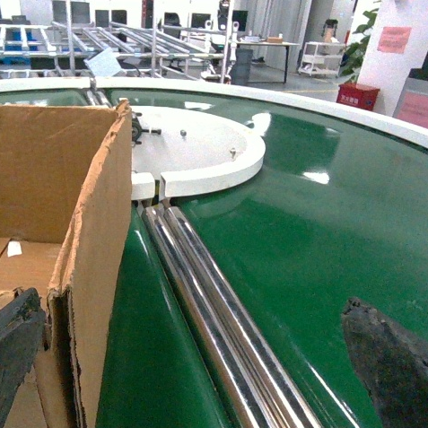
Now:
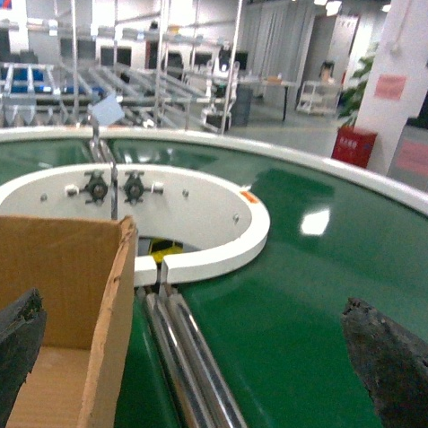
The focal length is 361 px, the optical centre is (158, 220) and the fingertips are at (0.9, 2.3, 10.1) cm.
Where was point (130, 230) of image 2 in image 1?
[126, 110]
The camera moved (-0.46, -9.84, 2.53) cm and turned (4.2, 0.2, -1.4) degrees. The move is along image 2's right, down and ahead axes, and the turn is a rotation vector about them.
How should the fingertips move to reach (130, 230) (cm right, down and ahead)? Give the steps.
In image 1: (126, 110)
Lens distortion: small
Without the rotation = (126, 110) rotated by (-4.2, -0.2, 1.4) degrees = (128, 138)
Shift in y = 138 - 230 = -92 px
Pixels from centre = 138 - 220 = -82 px
Depth = (focal length * move down - pixels from centre * move ahead) / shift = (361 * (-9.84) - (-82) * 2.53) / (-92) = (-3552.24 - (-207.46)) / (-92) = -3344.78 / (-92) = 36.4 cm
Right of the camera = (x - centre x) * depth / focal length = (130 - 158) * 36.4 / 361 = -2.8 cm
Down from the camera = (y - centre y) * depth / focal length = (230 - 220) * 36.4 / 361 = 1.0 cm
From the fingertips = (right, down, depth) - fingertips = (-2.8, 1.0, 36.4) - (0.9, 2.3, 10.1) = (-3.7, -1.3, 26.3) cm
Between the fingers? no
